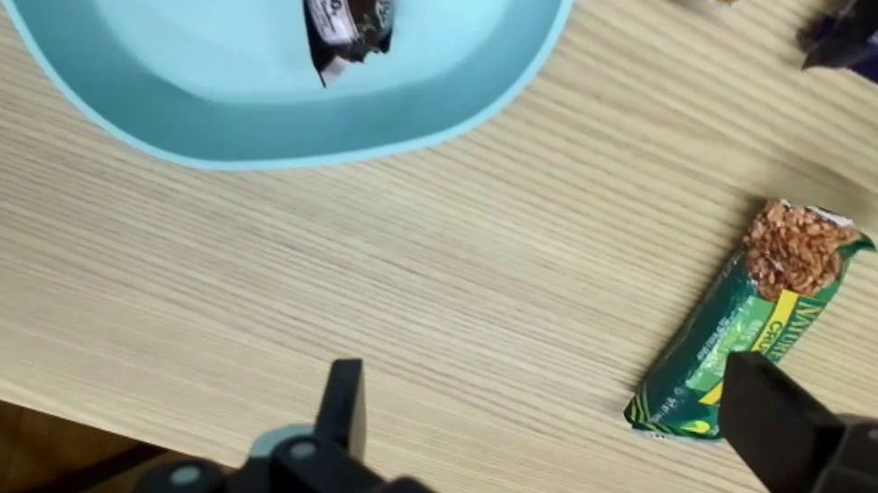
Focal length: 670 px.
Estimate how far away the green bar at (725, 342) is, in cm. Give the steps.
Actual size ≈ 12.4 cm
Endpoints: (652, 432), (832, 211)
Size in pixels = √((832 − 652)² + (432 − 211)²) = 285 px
Distance = focal length × actual size ÷ size in pixels = 670 × 12.4 ÷ 285 = 29.2 cm
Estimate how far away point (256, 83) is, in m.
0.26
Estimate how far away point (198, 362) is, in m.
0.34
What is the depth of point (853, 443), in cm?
11.7
